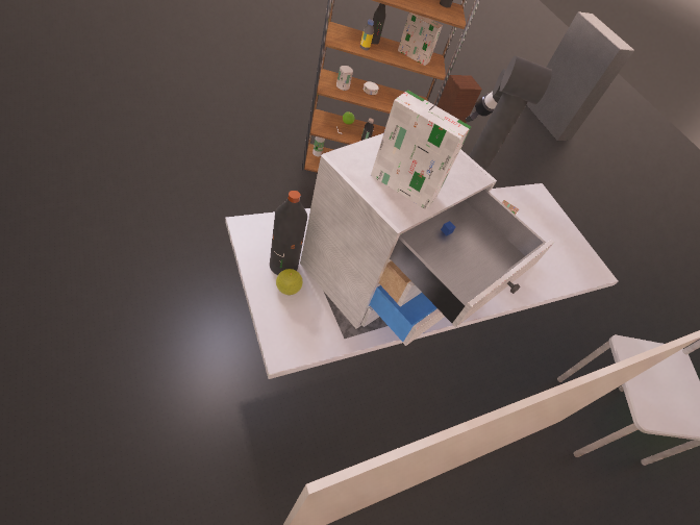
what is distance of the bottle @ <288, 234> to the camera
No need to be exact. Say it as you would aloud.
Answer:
One hundred twenty-four centimetres
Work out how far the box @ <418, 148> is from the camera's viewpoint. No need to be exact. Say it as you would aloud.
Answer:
Ninety-seven centimetres
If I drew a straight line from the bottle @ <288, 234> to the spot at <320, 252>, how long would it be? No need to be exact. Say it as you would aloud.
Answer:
Eleven centimetres
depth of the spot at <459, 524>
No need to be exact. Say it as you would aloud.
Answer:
One hundred seventy-eight centimetres
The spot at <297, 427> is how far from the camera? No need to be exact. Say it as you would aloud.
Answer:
One hundred ninety centimetres
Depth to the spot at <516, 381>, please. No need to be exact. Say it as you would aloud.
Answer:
Two hundred twenty-three centimetres
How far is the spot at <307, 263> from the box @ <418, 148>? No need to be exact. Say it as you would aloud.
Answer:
Fifty-seven centimetres
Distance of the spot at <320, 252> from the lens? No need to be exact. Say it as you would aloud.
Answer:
One hundred thirty-one centimetres
